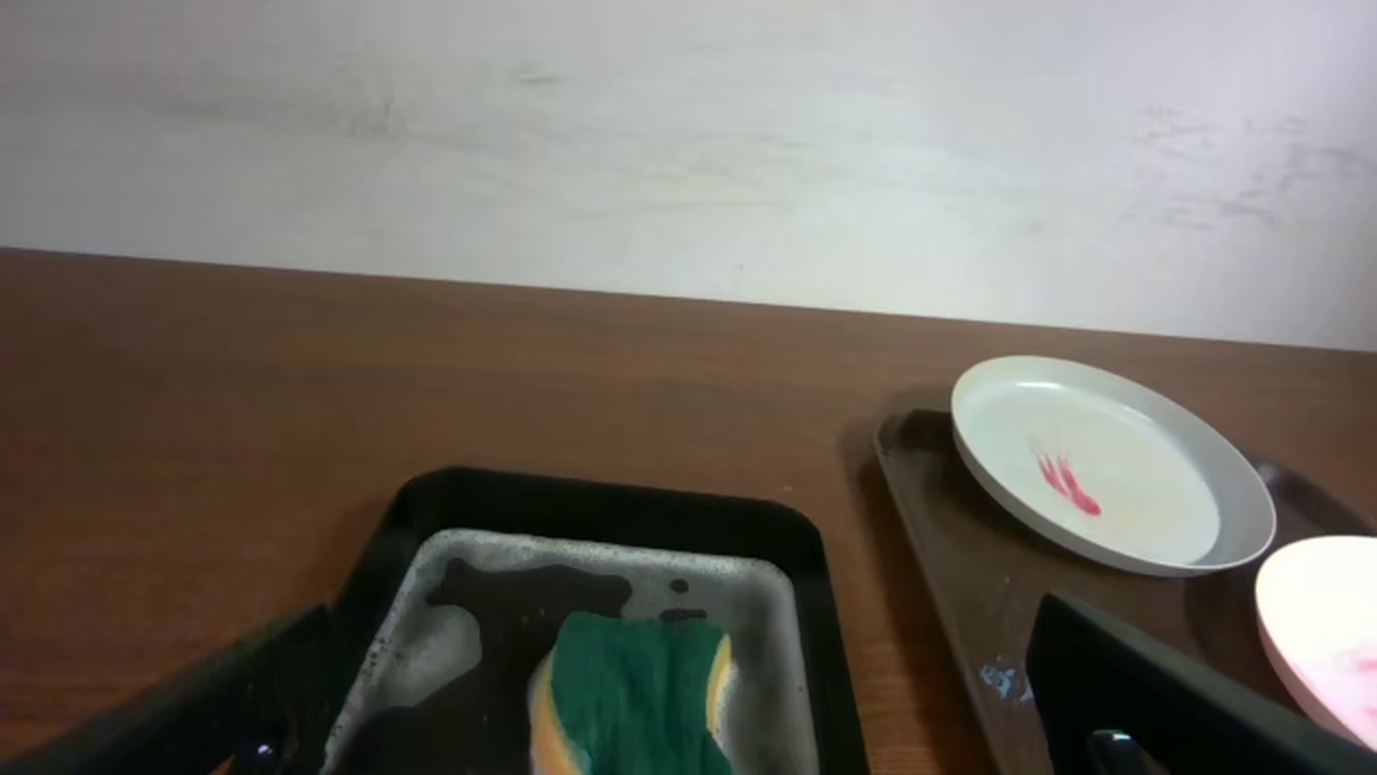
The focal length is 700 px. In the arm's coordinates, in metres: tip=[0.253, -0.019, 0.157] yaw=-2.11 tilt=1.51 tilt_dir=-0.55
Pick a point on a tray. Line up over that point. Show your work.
Tray: at (992, 567)
Spot straight below the gripper: below the image
Error right in the image ≈ 0.185 m
Error up in the image ≈ 0.207 m
Image right, in the arm's axes = (cos(yaw), sin(yaw)) = (cos(-2.11), sin(-2.11)) = (-0.513, -0.858)
Image up, in the arm's axes = (-sin(yaw), cos(yaw)) = (0.858, -0.513)
Move = error right × image right + error up × image up = 0.185 × (-0.513, -0.858) + 0.207 × (0.858, -0.513) = (0.083, -0.265) m
Target = tip + move = (0.253, -0.019) + (0.083, -0.265) = (0.336, -0.284) m
Distance to move = √(0.083² + (-0.265)²) = 0.278 m
Lined up before the move (within 0.02 m)? 0.278 ≥ 0.02, so no
